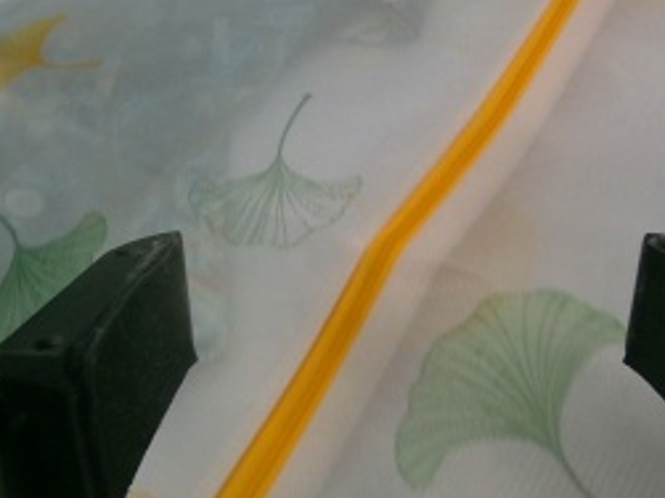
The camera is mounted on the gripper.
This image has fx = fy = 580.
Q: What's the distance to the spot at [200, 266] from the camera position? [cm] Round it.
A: 17 centimetres
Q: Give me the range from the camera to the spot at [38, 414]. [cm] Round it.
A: 7 centimetres
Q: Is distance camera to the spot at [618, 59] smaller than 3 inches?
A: no
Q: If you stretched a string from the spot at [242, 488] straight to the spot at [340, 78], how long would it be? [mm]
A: 139 millimetres
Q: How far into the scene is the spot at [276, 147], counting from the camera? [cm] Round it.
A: 19 centimetres
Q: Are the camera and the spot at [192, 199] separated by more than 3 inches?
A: yes
